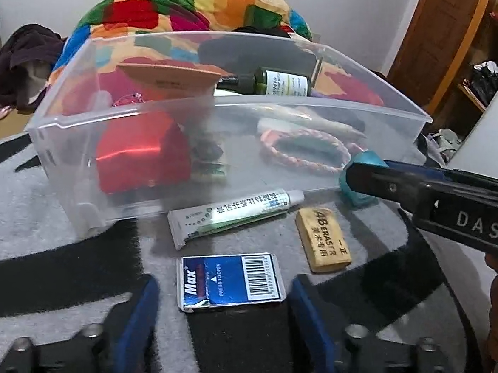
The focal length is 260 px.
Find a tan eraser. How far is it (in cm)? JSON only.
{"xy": [323, 242], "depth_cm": 13.9}
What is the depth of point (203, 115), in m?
0.105
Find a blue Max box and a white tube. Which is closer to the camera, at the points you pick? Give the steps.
Blue Max box: pixel (230, 283), depth ≈ 12.2 cm
White tube: pixel (232, 215), depth ≈ 14.5 cm
Comparison: 12.2 < 14.5
Closer: blue Max box
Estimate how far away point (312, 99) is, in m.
0.117
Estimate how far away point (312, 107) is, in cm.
11.6
